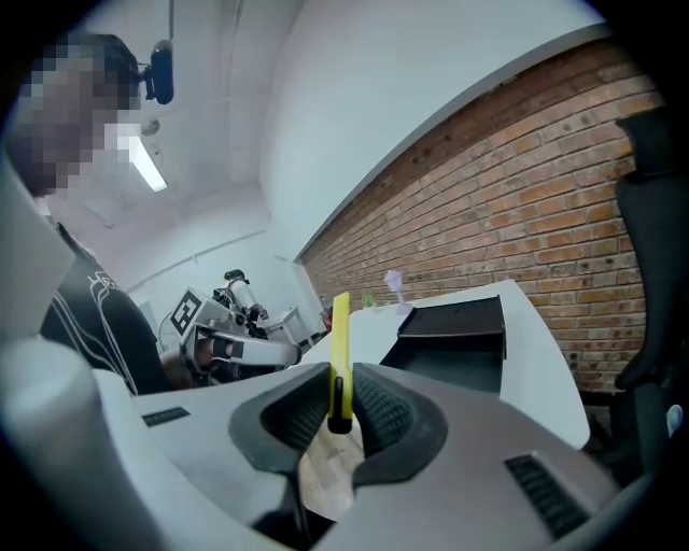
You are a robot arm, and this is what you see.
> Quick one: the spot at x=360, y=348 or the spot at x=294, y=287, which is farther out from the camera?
spot at x=294, y=287
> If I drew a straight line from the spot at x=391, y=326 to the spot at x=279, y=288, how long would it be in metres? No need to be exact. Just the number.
2.1
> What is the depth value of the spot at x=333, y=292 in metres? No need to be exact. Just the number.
2.0
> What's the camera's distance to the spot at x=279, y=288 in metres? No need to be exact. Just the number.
2.4
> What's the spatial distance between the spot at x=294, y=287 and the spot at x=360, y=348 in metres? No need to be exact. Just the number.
2.1
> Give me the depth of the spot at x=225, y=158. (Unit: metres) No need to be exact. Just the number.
1.6
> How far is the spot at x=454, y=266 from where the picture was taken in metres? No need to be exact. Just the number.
0.7
